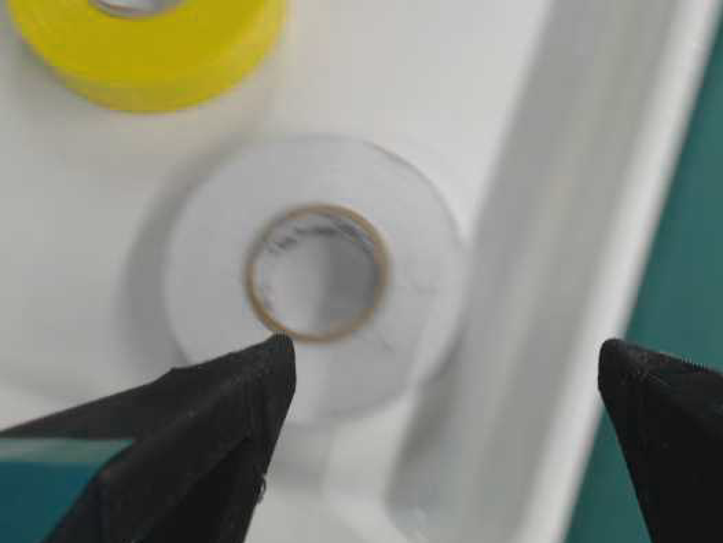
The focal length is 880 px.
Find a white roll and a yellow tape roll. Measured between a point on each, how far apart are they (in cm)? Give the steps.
White roll: pixel (319, 239), depth ≈ 23.8 cm
Yellow tape roll: pixel (167, 61), depth ≈ 22.5 cm
Difference in the image plane ≈ 5.9 cm
Depth difference = 23.8 − 22.5 = 1.3 cm
Total distance = √(difference in the image plane² + depth difference²) = √(5.9² + 1.3²) = 6.0 cm
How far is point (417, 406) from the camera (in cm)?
23.1
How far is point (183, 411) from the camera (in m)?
0.116
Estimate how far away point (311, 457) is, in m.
0.227
